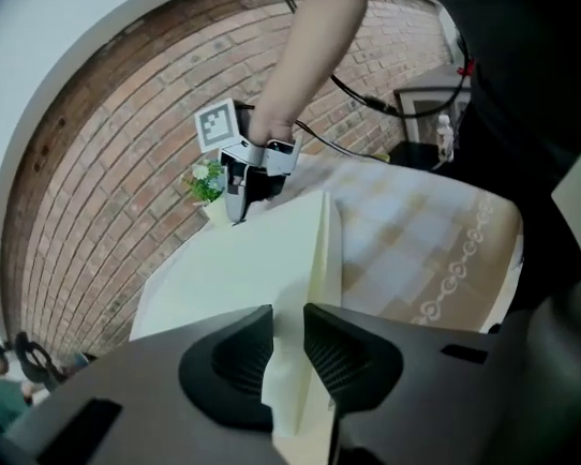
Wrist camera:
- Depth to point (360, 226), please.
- 0.220 metres
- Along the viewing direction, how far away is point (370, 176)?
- 0.276 metres
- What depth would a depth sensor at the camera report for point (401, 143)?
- 0.775 metres
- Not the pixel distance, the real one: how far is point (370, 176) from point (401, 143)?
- 0.822 metres
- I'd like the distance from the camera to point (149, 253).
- 0.476 metres
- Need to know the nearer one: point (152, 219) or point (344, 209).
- point (344, 209)
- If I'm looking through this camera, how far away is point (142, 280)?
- 0.494 metres
